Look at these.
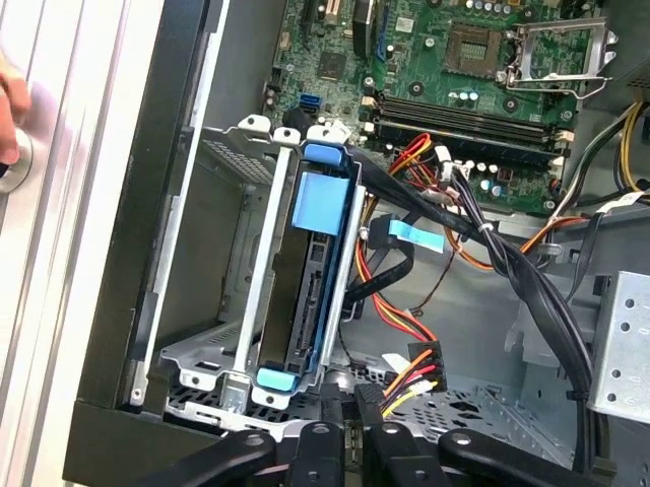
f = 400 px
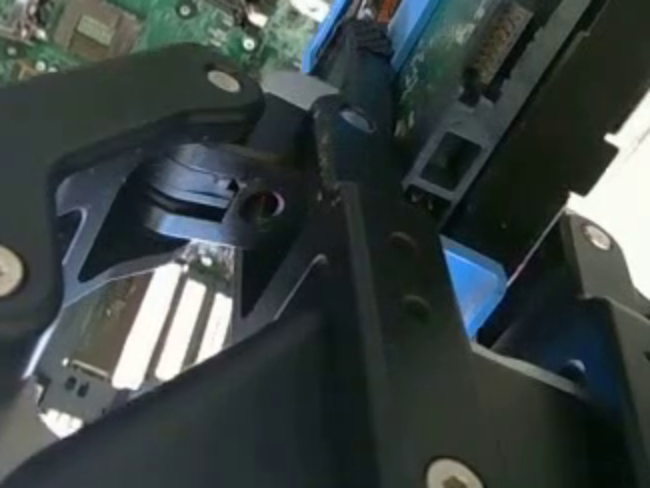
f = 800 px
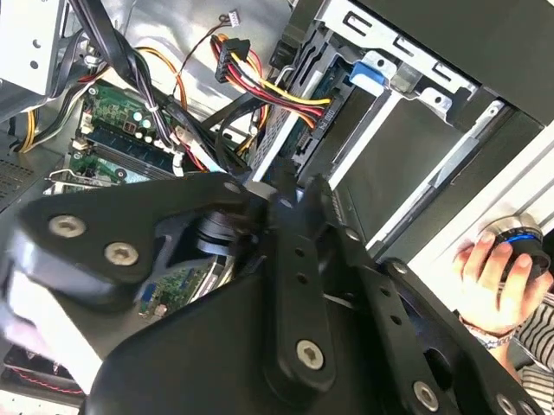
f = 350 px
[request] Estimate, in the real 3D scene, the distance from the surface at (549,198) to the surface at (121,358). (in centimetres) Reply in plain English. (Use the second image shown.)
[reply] Straight line: 38.9cm.
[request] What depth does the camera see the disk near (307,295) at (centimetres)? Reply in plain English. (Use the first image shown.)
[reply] It's 18.9cm away.
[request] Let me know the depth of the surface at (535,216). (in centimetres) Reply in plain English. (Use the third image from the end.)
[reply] Approximately 32.1cm.
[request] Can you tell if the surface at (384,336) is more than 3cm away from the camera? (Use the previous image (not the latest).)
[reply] yes
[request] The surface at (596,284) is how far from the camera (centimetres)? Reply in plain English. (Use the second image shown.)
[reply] It's 10.9cm away.
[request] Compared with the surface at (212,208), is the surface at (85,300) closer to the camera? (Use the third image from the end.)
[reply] no
